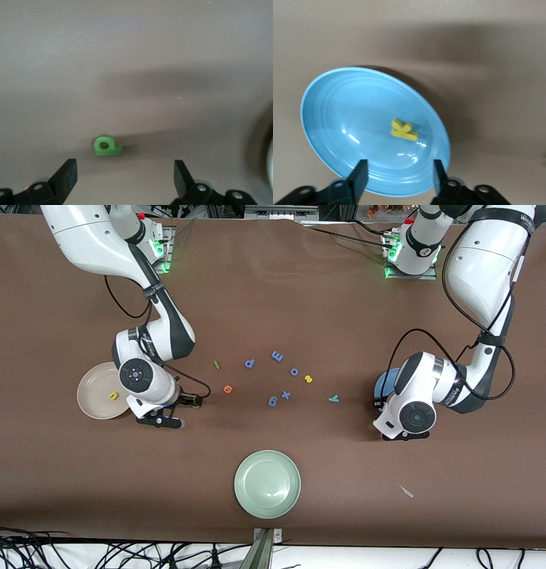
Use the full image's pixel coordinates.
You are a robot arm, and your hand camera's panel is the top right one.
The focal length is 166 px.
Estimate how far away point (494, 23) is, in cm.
14.2
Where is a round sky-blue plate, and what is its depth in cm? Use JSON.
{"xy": [328, 115], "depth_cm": 22.4}
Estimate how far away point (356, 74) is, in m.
0.18
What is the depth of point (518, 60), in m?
0.15
